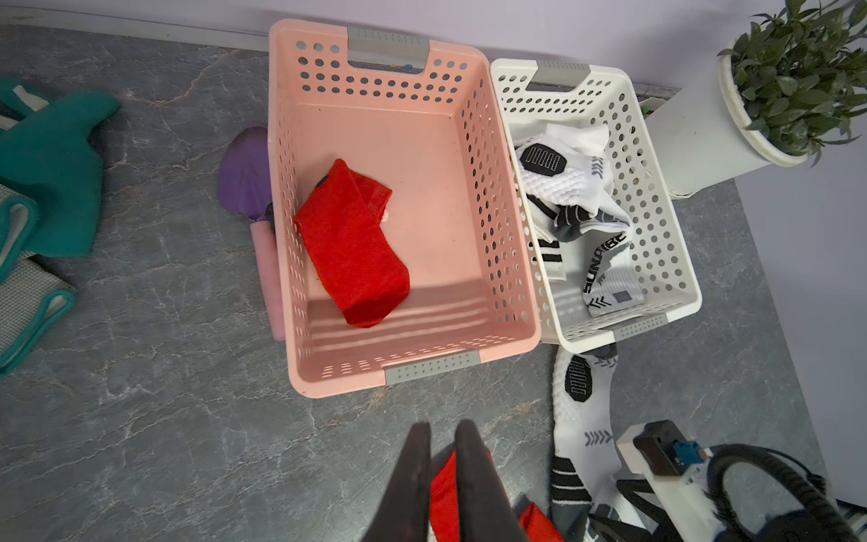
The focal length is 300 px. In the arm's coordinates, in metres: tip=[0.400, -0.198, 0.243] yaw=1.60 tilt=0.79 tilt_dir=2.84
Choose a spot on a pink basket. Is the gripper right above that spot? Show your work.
Pink basket: at (413, 128)
Going straight down, the gripper lands at: (364, 383)
Error right in the picture: about 0.041 m
Error up in the picture: about 0.276 m
Picture right, in the arm's axes = (cos(yaw), sin(yaw)) = (cos(1.60), sin(1.60)) = (-0.029, 1.000)
Picture up, in the arm's axes = (-sin(yaw), cos(yaw)) = (-1.000, -0.029)
Move = error right * picture right + error up * picture up = 0.041 * (-0.029, 1.000) + 0.276 * (-1.000, -0.029) = (-0.277, 0.033) m
New position = tip + move = (0.400, -0.198) + (-0.277, 0.033) = (0.123, -0.165) m
Length of the move = sqrt((-0.277)^2 + 0.033^2) = 0.279 m
Lined up (within 0.02 m)? 0.279 >= 0.02, so no
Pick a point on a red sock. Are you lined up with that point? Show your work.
Red sock: at (362, 272)
Going straight down, the gripper lands at: (364, 383)
Error right in the picture: about -0.010 m
Error up in the picture: about 0.098 m
Picture right, in the arm's axes = (cos(yaw), sin(yaw)) = (cos(1.60), sin(1.60)) = (-0.029, 1.000)
Picture up, in the arm's axes = (-sin(yaw), cos(yaw)) = (-1.000, -0.029)
Move = error right * picture right + error up * picture up = -0.010 * (-0.029, 1.000) + 0.098 * (-1.000, -0.029) = (-0.098, -0.013) m
New position = tip + move = (0.400, -0.198) + (-0.098, -0.013) = (0.302, -0.211) m
Length of the move = sqrt((-0.098)^2 + (-0.013)^2) = 0.099 m
Lined up (within 0.02 m)? 0.099 >= 0.02, so no
